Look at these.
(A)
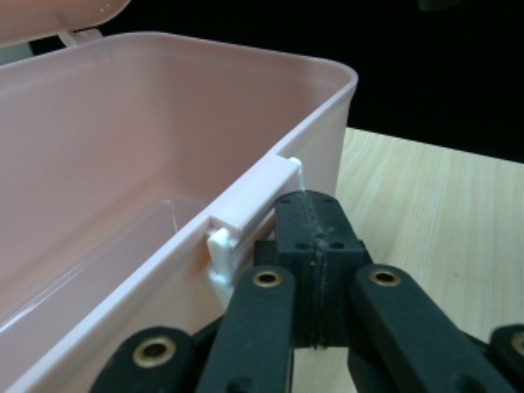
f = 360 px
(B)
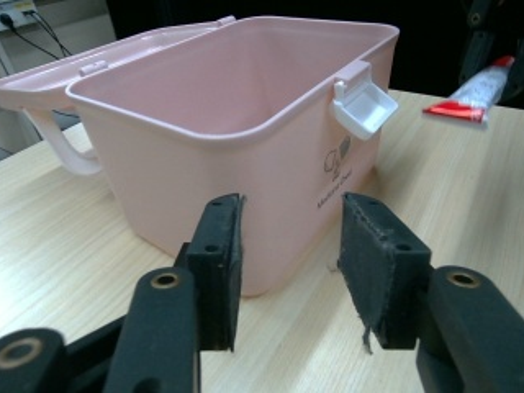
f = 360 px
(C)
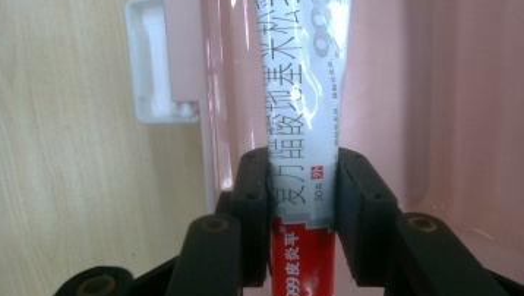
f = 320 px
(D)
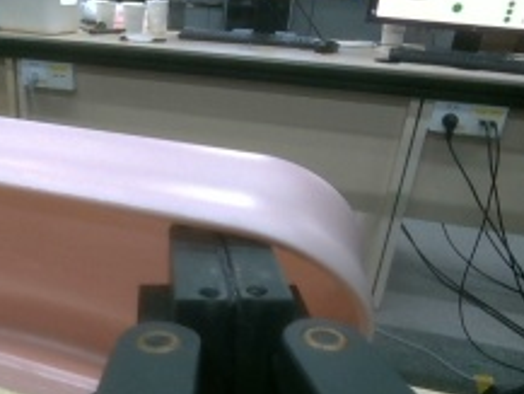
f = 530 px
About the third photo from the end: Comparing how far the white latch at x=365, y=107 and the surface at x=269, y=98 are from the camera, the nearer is the white latch at x=365, y=107.
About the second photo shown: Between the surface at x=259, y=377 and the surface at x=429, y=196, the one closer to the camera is the surface at x=259, y=377.
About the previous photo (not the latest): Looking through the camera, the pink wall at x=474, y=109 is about 7.5 in away.
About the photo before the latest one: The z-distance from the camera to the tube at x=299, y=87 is 3.2 in.
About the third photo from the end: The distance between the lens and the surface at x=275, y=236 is 8.5 in.
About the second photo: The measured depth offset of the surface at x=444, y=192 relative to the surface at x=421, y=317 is 9.7 in.
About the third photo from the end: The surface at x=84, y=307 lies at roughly 9.8 in from the camera.
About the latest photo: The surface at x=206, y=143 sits 62.6 in from the camera.
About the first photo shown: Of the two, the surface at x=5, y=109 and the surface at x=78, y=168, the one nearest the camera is the surface at x=5, y=109.
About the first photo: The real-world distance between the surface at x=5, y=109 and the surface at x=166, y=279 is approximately 6.8 in.
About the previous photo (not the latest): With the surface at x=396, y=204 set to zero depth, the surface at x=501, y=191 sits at 4.1 in.
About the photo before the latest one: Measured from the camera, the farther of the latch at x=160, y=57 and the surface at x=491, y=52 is the surface at x=491, y=52.
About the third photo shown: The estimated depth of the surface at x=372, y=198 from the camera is 2.8 in.
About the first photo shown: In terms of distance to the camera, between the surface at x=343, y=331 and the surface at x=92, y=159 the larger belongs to the surface at x=92, y=159.
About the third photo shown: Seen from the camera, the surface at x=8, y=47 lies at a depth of 8.4 in.
